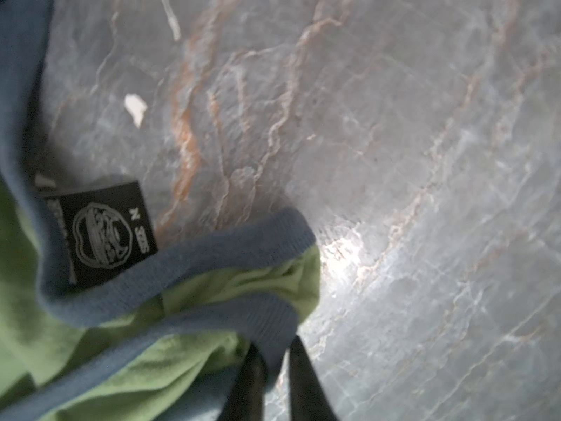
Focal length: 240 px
**Question:** Which is nearest the camera out of the point at (424, 371) and the black neck label? Answer in a sentence.
**Answer:** Of the two, the point at (424, 371) and the black neck label, the one nearest the camera is the black neck label.

**Question:** I need the actual distance from the point at (130, 193) to the point at (401, 215), not the on-screen one. Report lengths in millimetres. Roughly is fine. Answer in a sentence.
**Answer:** The point at (401, 215) lies at a distance from the point at (130, 193) of about 118 mm.

**Question:** How far do you reckon the point at (425, 314) is from the point at (510, 258) in millimetres? Roughly is fine. Answer in a sentence.
**Answer:** A string stretched from the point at (425, 314) to the point at (510, 258) would measure 48 mm.

